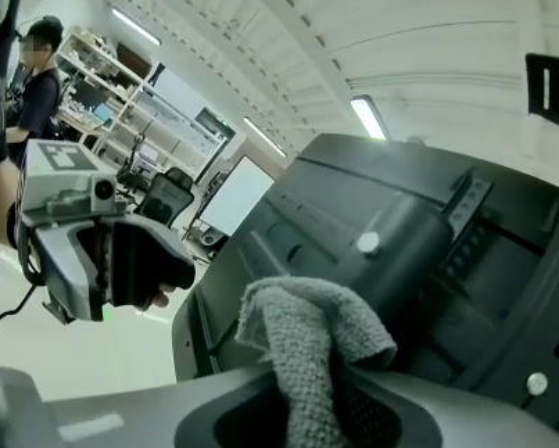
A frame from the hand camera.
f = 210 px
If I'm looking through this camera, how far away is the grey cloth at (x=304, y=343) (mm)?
80 mm

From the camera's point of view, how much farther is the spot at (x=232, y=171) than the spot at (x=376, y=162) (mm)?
2036 mm

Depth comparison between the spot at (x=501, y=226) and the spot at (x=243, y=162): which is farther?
the spot at (x=243, y=162)

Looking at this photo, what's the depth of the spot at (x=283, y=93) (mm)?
3141 mm

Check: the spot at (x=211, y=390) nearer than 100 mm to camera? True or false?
true

